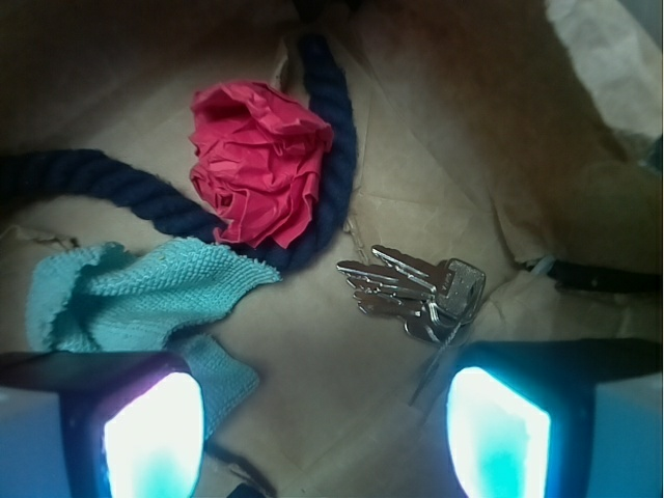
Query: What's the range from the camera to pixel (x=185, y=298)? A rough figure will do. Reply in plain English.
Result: The distance from the camera to pixel (x=185, y=298) is 14 cm.
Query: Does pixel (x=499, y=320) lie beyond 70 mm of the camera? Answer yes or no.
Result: Yes.
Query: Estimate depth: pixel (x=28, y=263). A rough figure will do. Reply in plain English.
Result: The distance from the camera to pixel (x=28, y=263) is 13 cm.
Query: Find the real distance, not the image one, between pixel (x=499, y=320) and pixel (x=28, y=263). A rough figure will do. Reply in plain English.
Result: Pixel (x=499, y=320) and pixel (x=28, y=263) are 19 cm apart.
